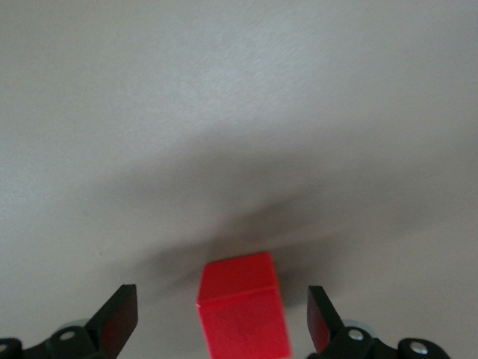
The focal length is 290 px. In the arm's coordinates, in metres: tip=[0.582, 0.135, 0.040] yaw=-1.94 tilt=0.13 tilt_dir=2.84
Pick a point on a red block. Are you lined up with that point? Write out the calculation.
Red block: at (240, 303)
Spot straight below the gripper: (226, 256)
Offset right in the picture ~ 0.009 m
Offset up in the picture ~ -0.009 m
Picture right, in the arm's axes = (cos(yaw), sin(yaw)) = (cos(-1.94), sin(-1.94)) = (-0.361, -0.933)
Picture up, in the arm's axes = (-sin(yaw), cos(yaw)) = (0.933, -0.361)
Move = offset right * picture right + offset up * picture up = 0.009 * (-0.361, -0.933) + (-0.009) * (0.933, -0.361) = (-0.012, -0.005) m
New position = tip + move = (0.582, 0.135) + (-0.012, -0.005) = (0.570, 0.130) m
Length of the move = sqrt((-0.012)**2 + (-0.005)**2) = 0.013 m
Lined up (within 0.02 m)? 0.013 < 0.02, so yes
